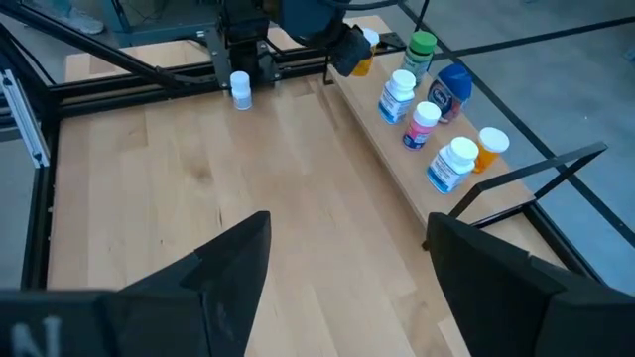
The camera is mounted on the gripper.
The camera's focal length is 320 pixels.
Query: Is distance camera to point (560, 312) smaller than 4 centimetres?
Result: Nope
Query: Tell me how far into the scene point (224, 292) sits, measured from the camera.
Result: 6.9 centimetres
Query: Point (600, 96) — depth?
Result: 214.0 centimetres
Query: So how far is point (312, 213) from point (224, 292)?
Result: 44.9 centimetres
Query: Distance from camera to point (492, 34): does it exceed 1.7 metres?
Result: Yep
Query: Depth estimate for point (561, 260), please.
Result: 50.4 centimetres
